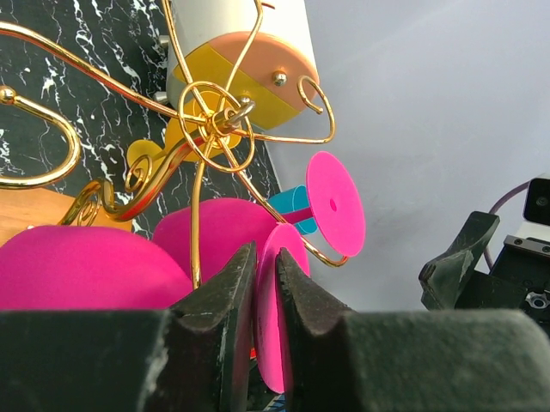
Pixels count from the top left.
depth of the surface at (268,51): 0.463 metres.
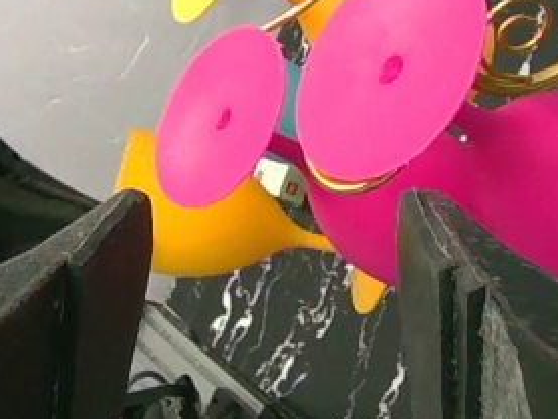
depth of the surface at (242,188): 0.462 metres.
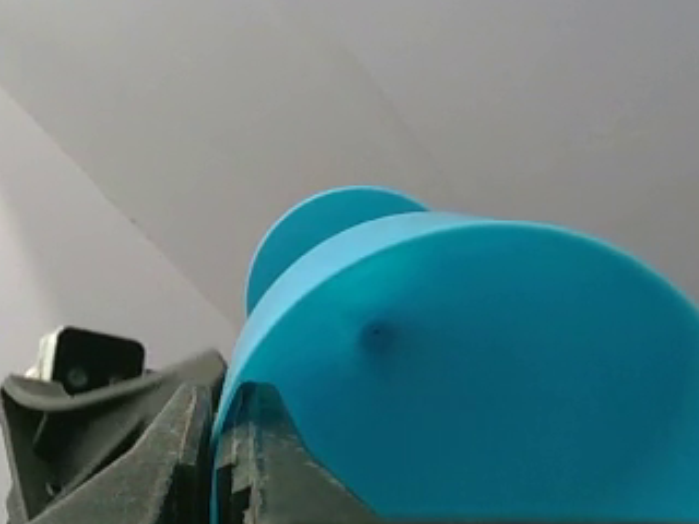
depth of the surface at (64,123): 1.071 metres.
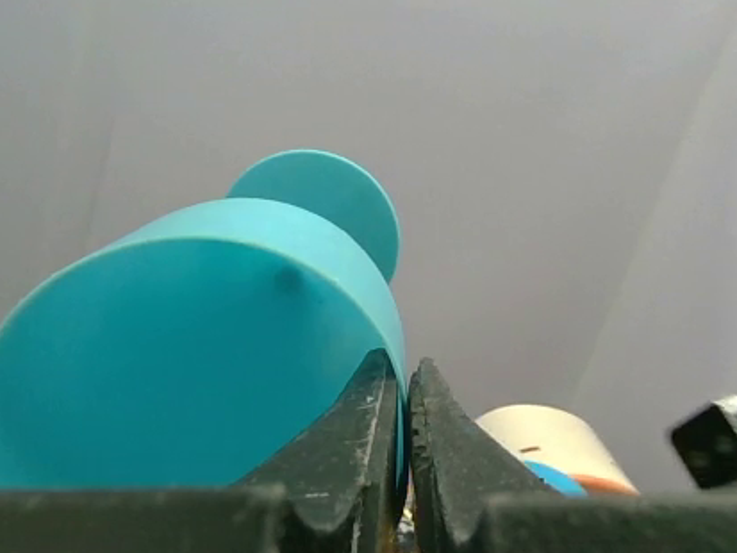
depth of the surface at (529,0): 0.808 metres.
